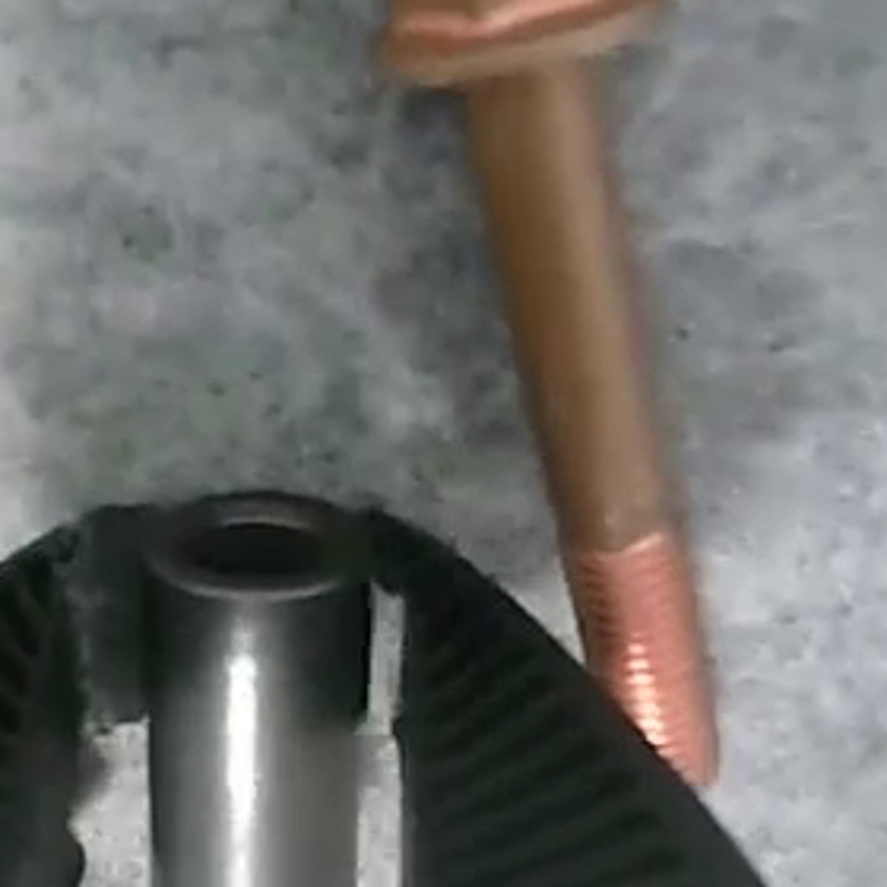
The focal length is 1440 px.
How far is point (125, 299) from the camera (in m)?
0.109
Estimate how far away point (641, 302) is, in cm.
10.2
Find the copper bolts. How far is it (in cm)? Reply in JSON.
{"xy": [555, 299], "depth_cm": 9.8}
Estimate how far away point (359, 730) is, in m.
0.110
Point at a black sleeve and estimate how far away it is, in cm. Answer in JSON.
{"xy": [255, 787], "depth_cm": 10.5}
